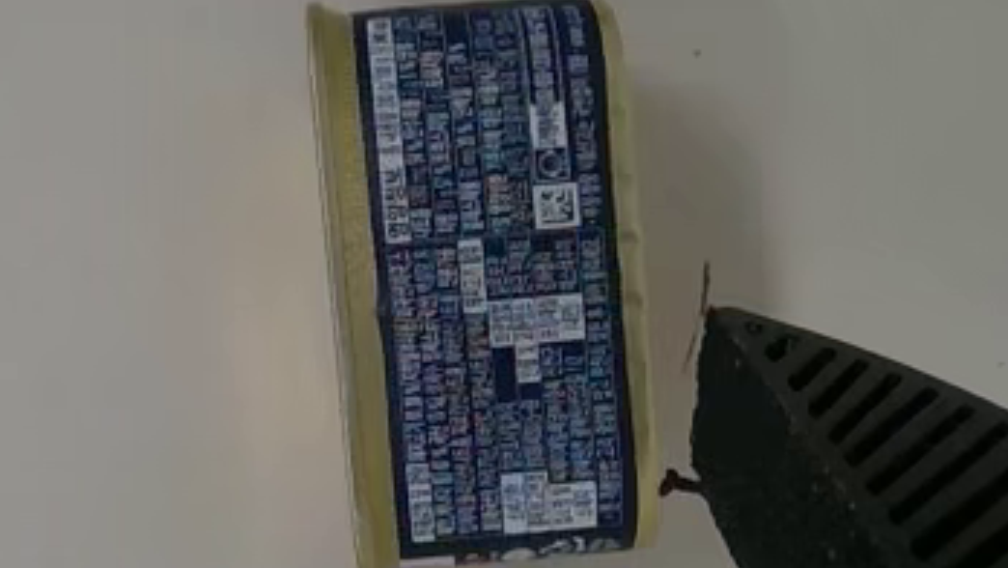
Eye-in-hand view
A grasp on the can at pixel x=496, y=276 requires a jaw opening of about 5.0 cm.
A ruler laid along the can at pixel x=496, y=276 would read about 9.2 cm.
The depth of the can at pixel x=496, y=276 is 18.6 cm.
